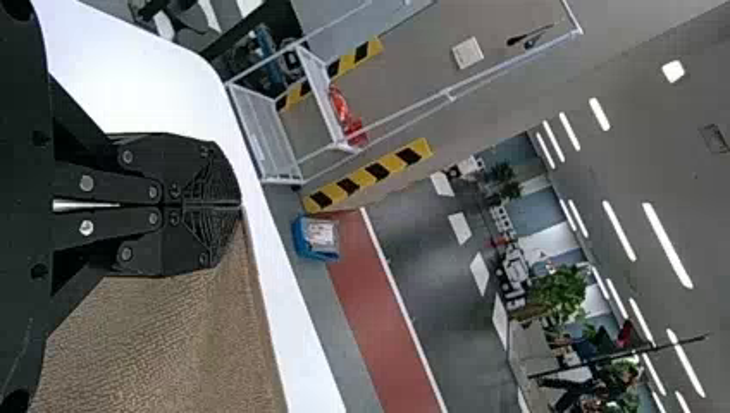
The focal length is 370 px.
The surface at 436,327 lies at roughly 3.54 meters from the camera.
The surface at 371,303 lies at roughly 2.52 meters from the camera.
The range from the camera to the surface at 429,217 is 5.17 meters.
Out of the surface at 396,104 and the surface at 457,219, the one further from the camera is the surface at 457,219.
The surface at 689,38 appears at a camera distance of 1.78 meters.
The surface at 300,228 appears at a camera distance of 1.96 meters.
